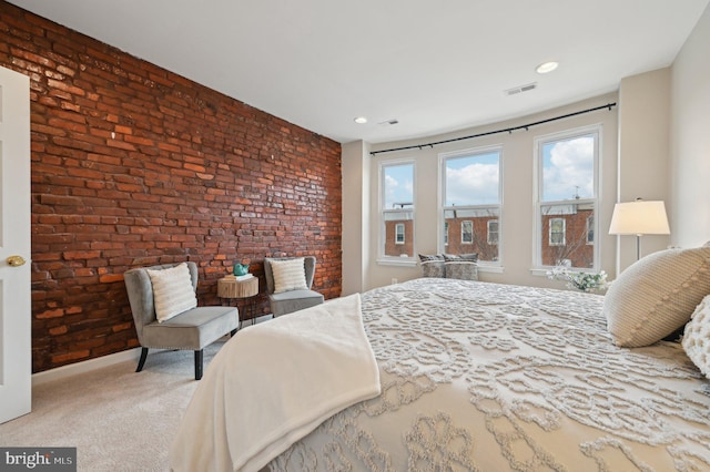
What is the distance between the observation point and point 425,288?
7.01 ft

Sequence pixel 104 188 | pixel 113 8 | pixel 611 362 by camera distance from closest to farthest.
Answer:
pixel 611 362
pixel 113 8
pixel 104 188

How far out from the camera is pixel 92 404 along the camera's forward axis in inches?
75.3

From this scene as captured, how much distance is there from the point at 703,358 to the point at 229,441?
4.64 ft

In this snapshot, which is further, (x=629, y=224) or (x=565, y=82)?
(x=565, y=82)

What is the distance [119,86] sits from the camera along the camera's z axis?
254 cm

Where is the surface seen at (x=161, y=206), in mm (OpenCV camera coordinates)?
(-1837, -279, 2791)

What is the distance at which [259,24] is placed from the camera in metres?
2.19

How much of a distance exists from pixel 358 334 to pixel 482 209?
3.59m

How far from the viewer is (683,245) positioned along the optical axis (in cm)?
233

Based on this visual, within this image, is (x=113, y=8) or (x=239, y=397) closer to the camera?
(x=239, y=397)

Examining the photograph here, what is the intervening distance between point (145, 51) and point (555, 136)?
440 centimetres

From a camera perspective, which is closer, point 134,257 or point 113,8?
point 113,8

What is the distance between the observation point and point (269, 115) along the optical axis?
12.5 feet

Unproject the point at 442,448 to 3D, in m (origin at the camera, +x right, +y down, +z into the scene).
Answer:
(0.20, 0.49, 0.68)

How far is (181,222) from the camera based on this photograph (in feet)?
9.62

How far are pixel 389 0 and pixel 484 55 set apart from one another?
1.05 m

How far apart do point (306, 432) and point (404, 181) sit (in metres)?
4.37

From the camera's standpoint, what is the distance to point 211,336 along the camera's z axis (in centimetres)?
242

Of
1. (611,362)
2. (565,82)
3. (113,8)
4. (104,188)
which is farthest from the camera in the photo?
(565,82)

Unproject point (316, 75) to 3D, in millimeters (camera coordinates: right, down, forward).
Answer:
(-375, -1572, 2885)

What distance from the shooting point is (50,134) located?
7.16 ft

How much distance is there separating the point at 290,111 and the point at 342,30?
1.65 meters
